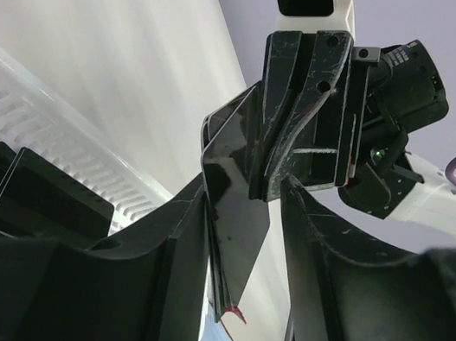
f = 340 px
Input: Lateral offset, tool tip to the white slotted tray at [9, 107] in centimeters? Positive means right.
Output: -14.1
Input: how far forward must the claw go to be level with the white slotted tray at [9, 107]
Report lengths in centimeters.
Output: 6.0
